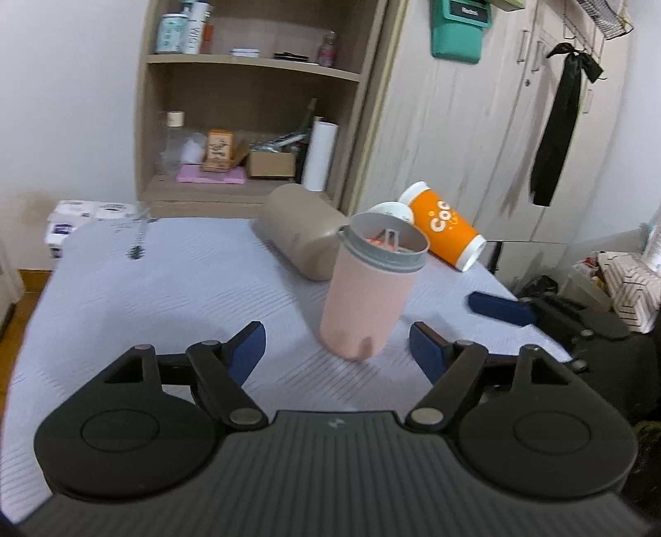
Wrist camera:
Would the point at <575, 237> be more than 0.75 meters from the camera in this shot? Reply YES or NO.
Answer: YES.
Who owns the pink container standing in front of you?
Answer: I can't tell from the photo.
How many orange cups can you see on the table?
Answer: There is one orange cup on the table.
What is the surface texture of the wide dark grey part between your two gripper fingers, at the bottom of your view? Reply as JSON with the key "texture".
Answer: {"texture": "ribbed"}
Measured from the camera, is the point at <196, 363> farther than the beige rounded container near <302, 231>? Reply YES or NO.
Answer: NO.
